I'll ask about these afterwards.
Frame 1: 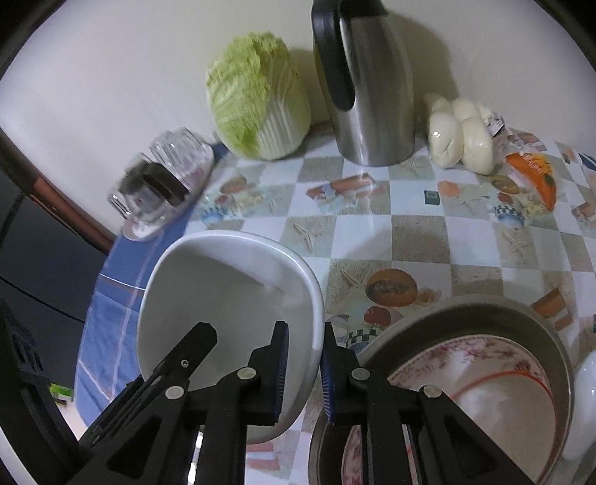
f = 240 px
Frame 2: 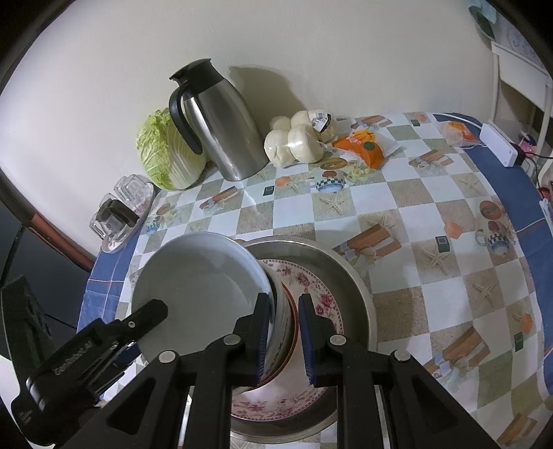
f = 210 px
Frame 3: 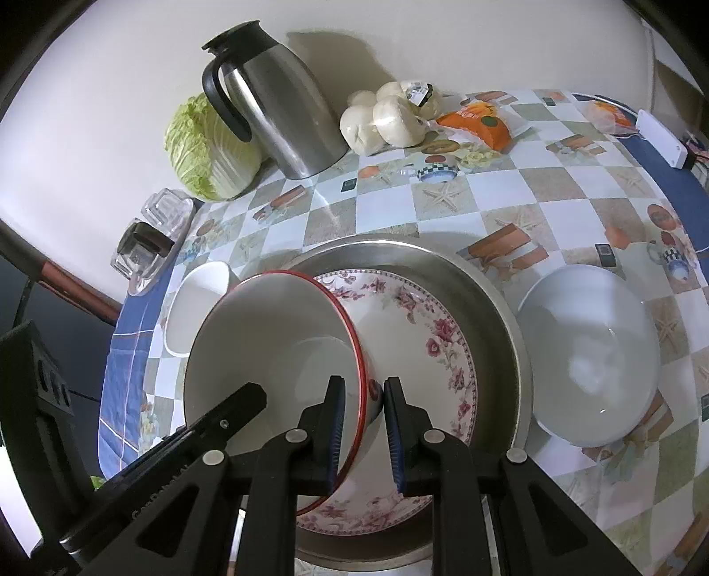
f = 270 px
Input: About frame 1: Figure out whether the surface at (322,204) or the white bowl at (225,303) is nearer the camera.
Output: The white bowl at (225,303)
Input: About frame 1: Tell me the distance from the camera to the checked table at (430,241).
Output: 23.4 centimeters
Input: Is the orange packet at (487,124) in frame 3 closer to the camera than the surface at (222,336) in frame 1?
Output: Nope
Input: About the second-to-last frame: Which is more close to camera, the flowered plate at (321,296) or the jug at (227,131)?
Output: The flowered plate
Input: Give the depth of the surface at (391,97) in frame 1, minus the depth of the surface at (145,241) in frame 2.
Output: -22.1 centimeters
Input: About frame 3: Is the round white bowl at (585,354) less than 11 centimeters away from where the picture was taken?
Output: Nope
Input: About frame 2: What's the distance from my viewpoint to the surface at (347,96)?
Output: 40.1 centimeters
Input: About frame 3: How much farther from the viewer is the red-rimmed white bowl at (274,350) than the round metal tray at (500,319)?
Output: 2.4 centimeters
